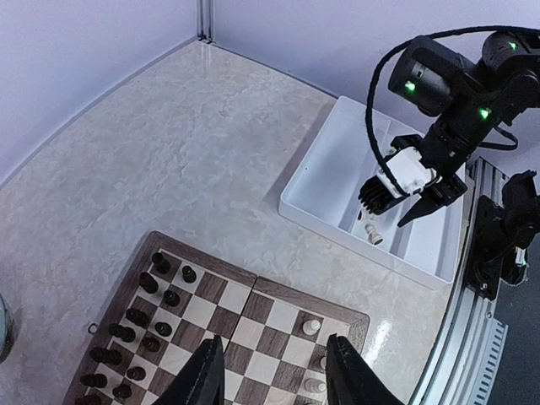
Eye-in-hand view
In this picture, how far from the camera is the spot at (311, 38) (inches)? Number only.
22
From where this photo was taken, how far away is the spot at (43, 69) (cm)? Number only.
38
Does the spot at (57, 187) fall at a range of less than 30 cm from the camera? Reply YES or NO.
NO
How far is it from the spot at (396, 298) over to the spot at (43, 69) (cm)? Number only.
67
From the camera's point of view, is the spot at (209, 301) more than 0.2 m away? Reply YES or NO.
YES
